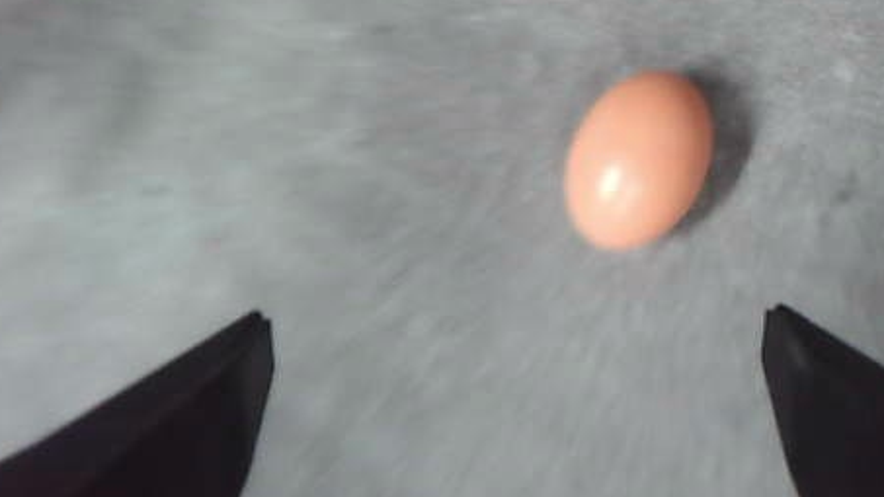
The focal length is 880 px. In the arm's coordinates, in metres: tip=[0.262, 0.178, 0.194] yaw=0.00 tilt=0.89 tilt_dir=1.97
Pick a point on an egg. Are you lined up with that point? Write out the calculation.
Egg: at (642, 147)
Spot straight below the gripper: (756, 440)
Gap right in the picture ≈ -0.018 m
Gap up in the picture ≈ 0.080 m
Picture right, in the arm's axes = (cos(yaw), sin(yaw)) = (cos(0.00), sin(0.00)) = (1.000, 0.000)
Picture up, in the arm's axes = (-sin(yaw), cos(yaw)) = (0.000, 1.000)
Move = gap right × picture right + gap up × picture up = -0.018 × (1.000, 0.000) + 0.080 × (0.000, 1.000) = (-0.018, 0.080) m
Goal = tip + move = (0.262, 0.178) + (-0.018, 0.080) = (0.244, 0.258) m
Length of the move = √((-0.018)² + 0.080²) = 0.082 m
Lined up (within 0.02 m)? 0.082 ≥ 0.02, so no
